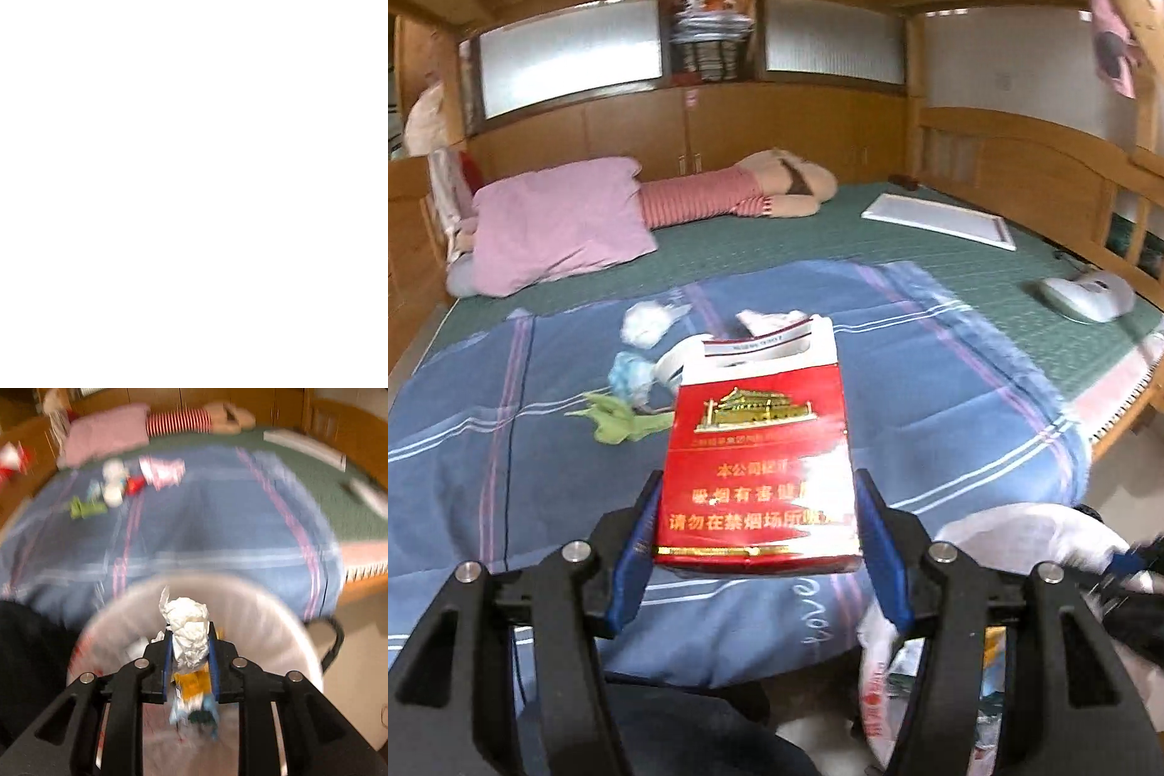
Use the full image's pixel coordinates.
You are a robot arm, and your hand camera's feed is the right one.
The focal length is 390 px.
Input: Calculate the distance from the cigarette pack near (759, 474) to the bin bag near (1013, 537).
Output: 33.2 centimetres
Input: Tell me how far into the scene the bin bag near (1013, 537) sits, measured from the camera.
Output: 30.2 centimetres
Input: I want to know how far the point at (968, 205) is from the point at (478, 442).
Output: 180.9 centimetres
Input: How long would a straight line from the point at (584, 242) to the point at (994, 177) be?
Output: 149.5 centimetres
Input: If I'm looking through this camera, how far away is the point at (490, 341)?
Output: 58.6 centimetres
